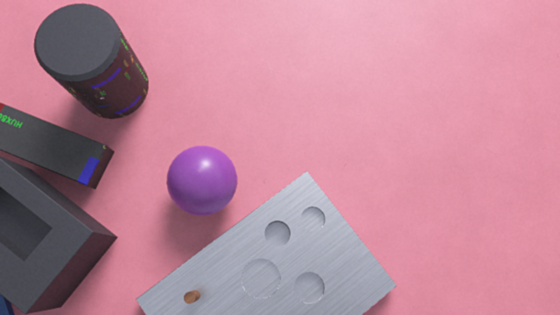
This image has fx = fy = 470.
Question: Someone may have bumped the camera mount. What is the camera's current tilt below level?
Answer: about 76 deg

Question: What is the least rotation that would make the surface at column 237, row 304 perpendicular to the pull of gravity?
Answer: about 0 deg

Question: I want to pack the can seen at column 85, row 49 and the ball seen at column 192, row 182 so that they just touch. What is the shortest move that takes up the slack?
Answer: about 3 inches

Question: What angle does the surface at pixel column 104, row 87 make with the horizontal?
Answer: about 90 deg

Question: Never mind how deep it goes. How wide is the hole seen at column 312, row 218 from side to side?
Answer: about 1 inch

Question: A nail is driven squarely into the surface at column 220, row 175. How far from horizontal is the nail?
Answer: about 52 deg

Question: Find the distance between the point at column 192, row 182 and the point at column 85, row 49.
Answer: about 6 inches

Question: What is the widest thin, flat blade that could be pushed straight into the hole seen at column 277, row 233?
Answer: about 1 inch

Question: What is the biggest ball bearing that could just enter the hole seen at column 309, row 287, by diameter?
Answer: about 1 inch

